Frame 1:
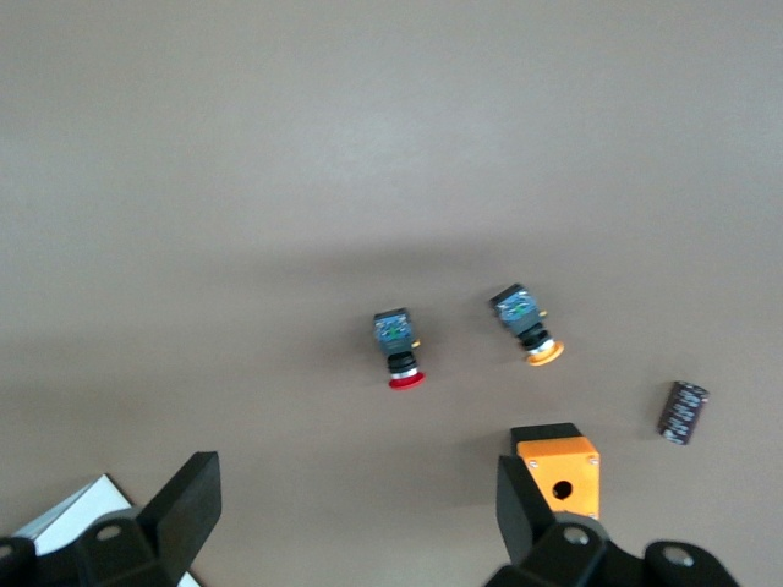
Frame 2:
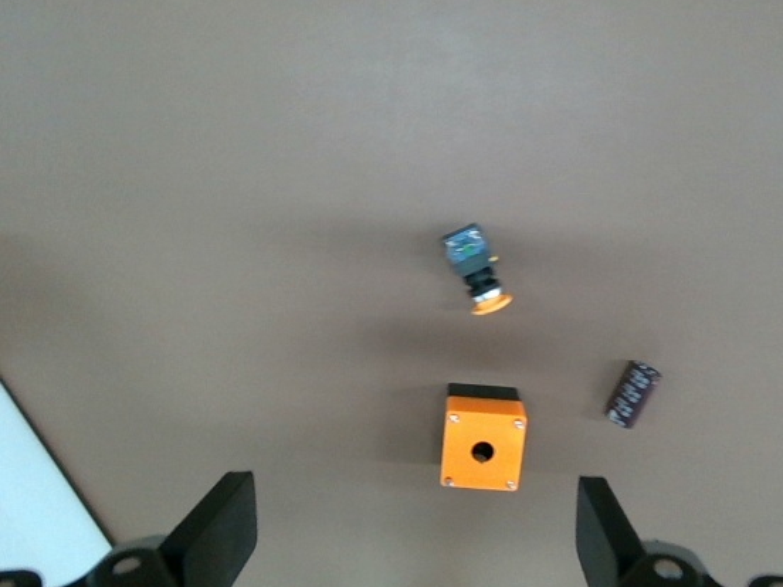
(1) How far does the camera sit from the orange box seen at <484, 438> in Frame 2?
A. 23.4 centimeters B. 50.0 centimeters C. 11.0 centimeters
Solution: B
